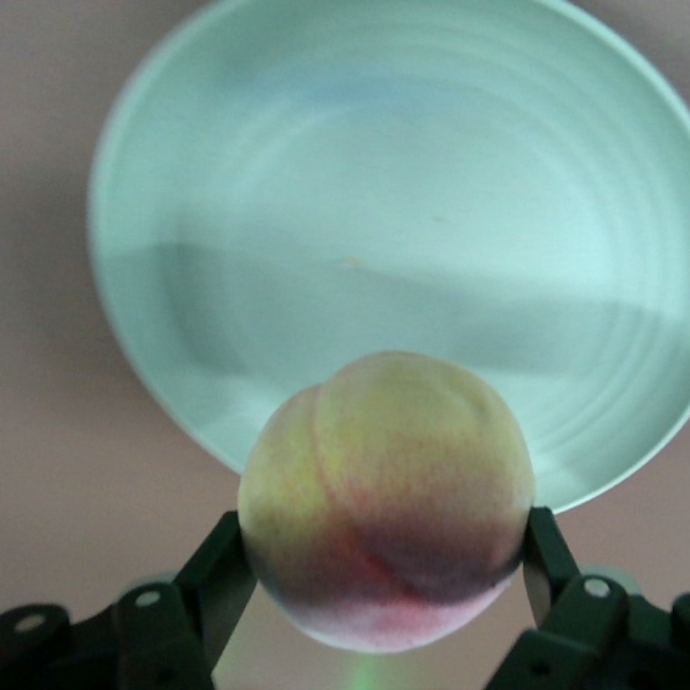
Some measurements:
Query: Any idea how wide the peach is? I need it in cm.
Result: 7.4 cm.
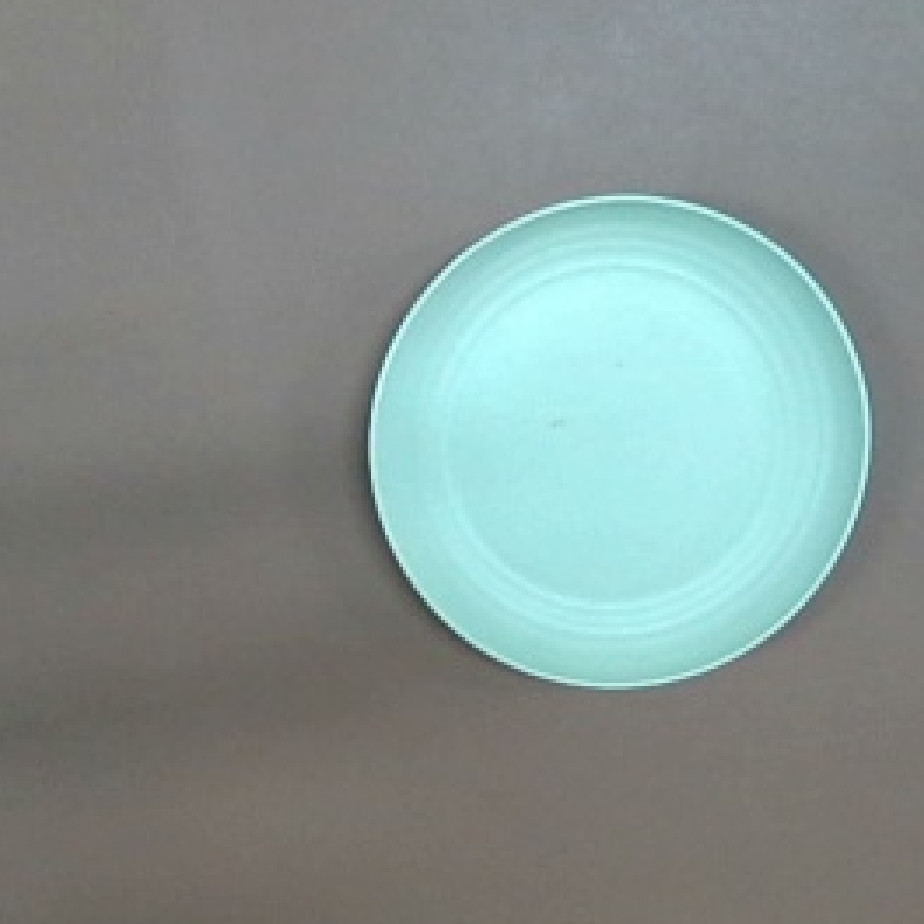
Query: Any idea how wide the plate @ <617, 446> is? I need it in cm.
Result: 22.6 cm.
